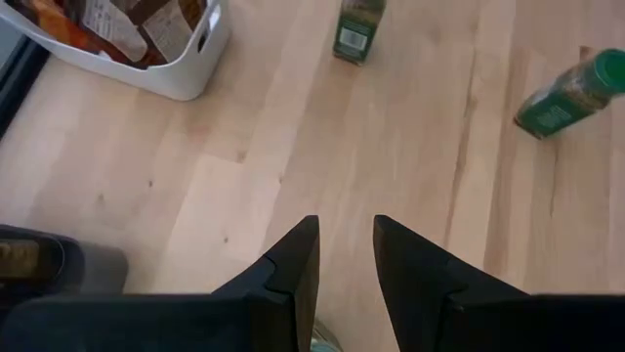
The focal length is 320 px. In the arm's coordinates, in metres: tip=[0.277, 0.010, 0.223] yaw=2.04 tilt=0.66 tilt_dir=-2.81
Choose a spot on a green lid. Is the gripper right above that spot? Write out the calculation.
Green lid: at (610, 58)
Where the gripper would land: (302, 264)
Gap right in the picture: about 0.274 m
Gap up in the picture: about 0.178 m
Picture right, in the arm's axes = (cos(yaw), sin(yaw)) = (cos(2.04), sin(2.04)) = (-0.452, 0.892)
Picture up, in the arm's axes = (-sin(yaw), cos(yaw)) = (-0.892, -0.452)
Move = gap right * picture right + gap up * picture up = 0.274 * (-0.452, 0.892) + 0.178 * (-0.892, -0.452) = (-0.283, 0.164) m
Target = tip + move = (0.277, 0.010) + (-0.283, 0.164) = (-0.006, 0.174) m
Length of the move = sqrt((-0.283)^2 + 0.164^2) = 0.327 m
Lined up (within 0.02 m)? 0.327 >= 0.02, so no
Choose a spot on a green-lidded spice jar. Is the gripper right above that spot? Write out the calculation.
Green-lidded spice jar: at (356, 32)
Where the gripper would land: (302, 264)
Gap right in the picture: about 0.051 m
Gap up in the picture: about 0.236 m
Picture right, in the arm's axes = (cos(yaw), sin(yaw)) = (cos(2.04), sin(2.04)) = (-0.452, 0.892)
Picture up, in the arm's axes = (-sin(yaw), cos(yaw)) = (-0.892, -0.452)
Move = gap right * picture right + gap up * picture up = 0.051 * (-0.452, 0.892) + 0.236 * (-0.892, -0.452) = (-0.234, -0.061) m
Target = tip + move = (0.277, 0.010) + (-0.234, -0.061) = (0.043, -0.051) m
Length of the move = sqrt((-0.234)^2 + (-0.061)^2) = 0.242 m
Lined up (within 0.02 m)? 0.242 >= 0.02, so no
